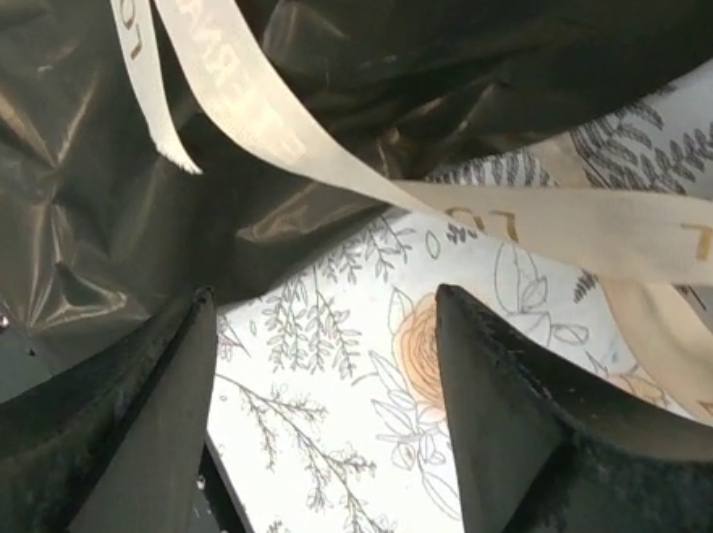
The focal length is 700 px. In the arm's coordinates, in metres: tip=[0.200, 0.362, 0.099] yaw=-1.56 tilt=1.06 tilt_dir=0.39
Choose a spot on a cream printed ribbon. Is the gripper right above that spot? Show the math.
Cream printed ribbon: at (652, 241)
Where the gripper would land: (484, 284)
Gap right in the image ≈ 0.052 m
Gap up in the image ≈ 0.013 m
Image right, in the arm's axes = (cos(yaw), sin(yaw)) = (cos(-1.56), sin(-1.56)) = (0.011, -1.000)
Image up, in the arm's axes = (-sin(yaw), cos(yaw)) = (1.000, 0.011)
Move = gap right · image right + gap up · image up = 0.052 · (0.011, -1.000) + 0.013 · (1.000, 0.011) = (0.014, -0.052) m
Goal = tip + move = (0.200, 0.362) + (0.014, -0.052) = (0.214, 0.310) m
Distance to move = √(0.014² + (-0.052)²) = 0.054 m
Lined up (within 0.02 m)? 0.054 ≥ 0.02, so no
